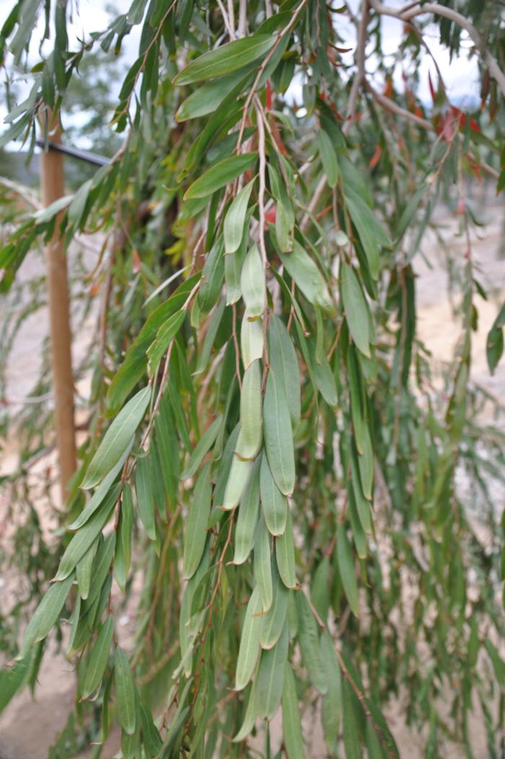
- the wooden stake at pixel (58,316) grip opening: 5 centimeters
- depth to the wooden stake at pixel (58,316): 283 centimeters
